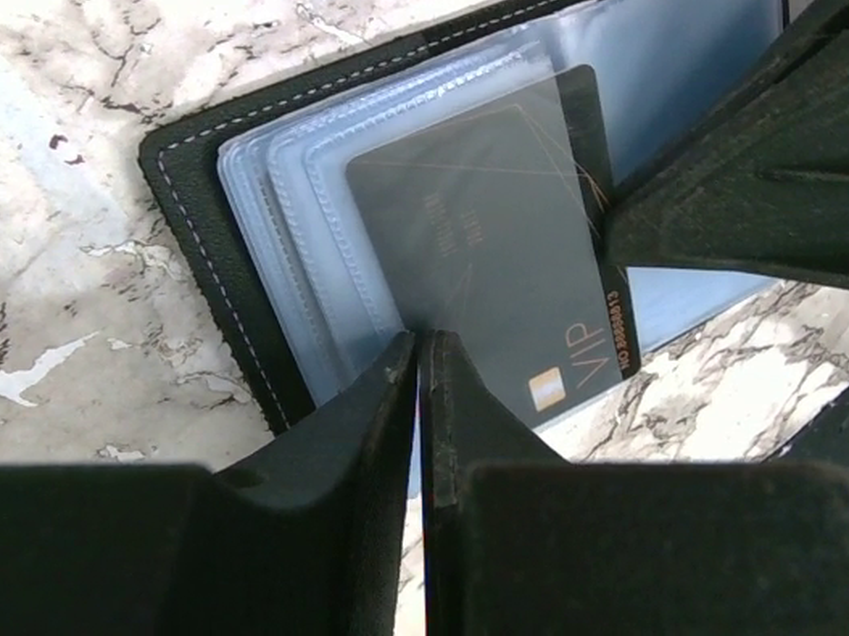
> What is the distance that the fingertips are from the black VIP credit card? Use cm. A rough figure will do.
3
